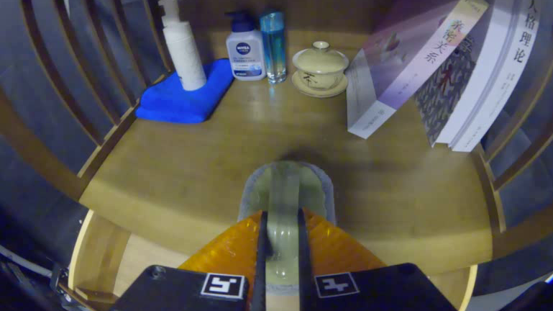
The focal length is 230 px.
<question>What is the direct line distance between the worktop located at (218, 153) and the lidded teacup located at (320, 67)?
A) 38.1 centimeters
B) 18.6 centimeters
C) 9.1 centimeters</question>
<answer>B) 18.6 centimeters</answer>
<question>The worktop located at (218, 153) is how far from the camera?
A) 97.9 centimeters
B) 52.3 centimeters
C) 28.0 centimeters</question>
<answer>C) 28.0 centimeters</answer>
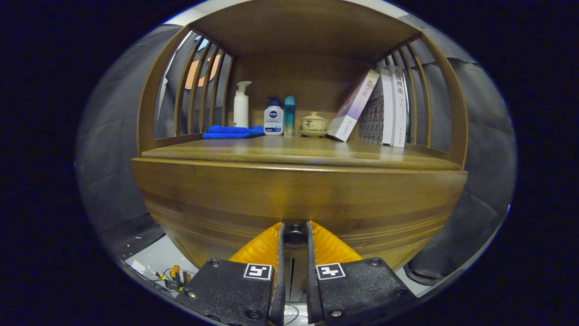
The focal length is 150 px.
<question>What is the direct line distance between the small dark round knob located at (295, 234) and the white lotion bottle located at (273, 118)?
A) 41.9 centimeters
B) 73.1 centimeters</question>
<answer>A) 41.9 centimeters</answer>
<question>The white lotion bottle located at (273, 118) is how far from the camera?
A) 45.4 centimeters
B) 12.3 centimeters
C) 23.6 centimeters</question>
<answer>A) 45.4 centimeters</answer>
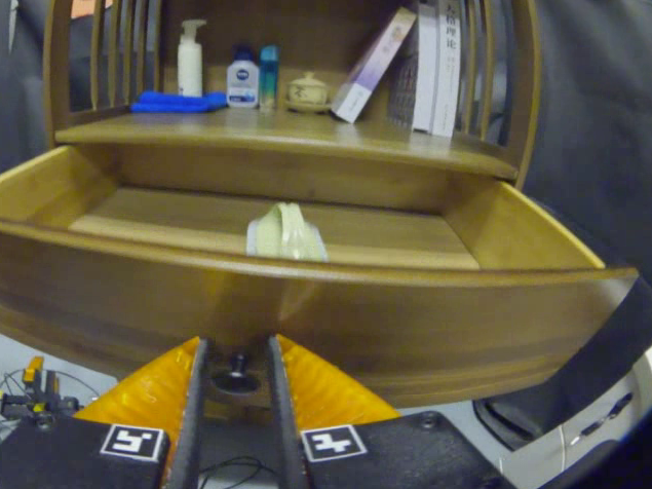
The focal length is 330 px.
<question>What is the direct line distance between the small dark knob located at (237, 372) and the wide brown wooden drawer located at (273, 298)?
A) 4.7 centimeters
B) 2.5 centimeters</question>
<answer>A) 4.7 centimeters</answer>
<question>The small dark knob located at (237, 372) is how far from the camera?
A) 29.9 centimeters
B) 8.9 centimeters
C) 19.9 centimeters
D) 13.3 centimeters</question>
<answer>D) 13.3 centimeters</answer>
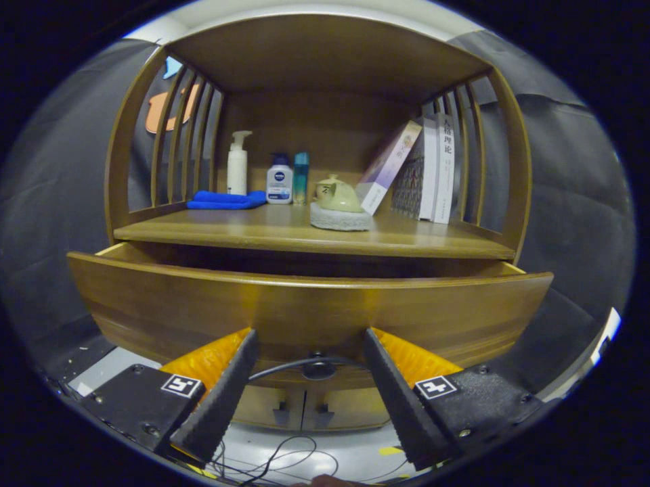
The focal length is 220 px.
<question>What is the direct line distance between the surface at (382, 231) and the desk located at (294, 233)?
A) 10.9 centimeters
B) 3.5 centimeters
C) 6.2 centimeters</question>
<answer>A) 10.9 centimeters</answer>
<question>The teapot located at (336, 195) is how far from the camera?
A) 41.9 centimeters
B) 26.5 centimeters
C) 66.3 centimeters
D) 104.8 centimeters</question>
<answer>B) 26.5 centimeters</answer>
